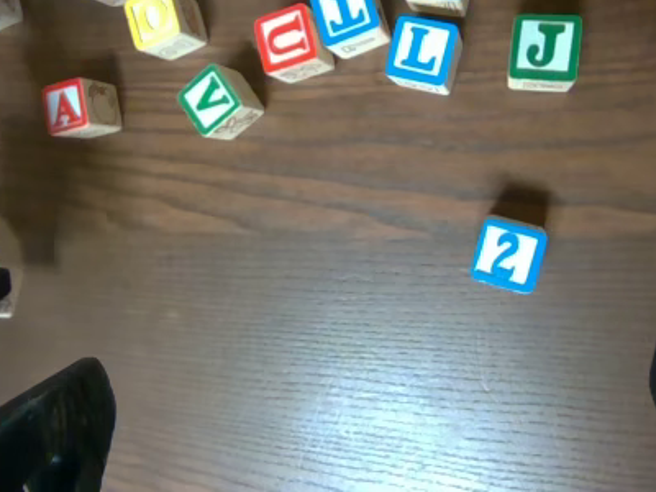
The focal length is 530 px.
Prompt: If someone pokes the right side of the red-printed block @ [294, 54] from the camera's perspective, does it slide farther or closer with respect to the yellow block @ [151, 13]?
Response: closer

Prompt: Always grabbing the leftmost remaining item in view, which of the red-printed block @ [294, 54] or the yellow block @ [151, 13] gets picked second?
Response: the red-printed block

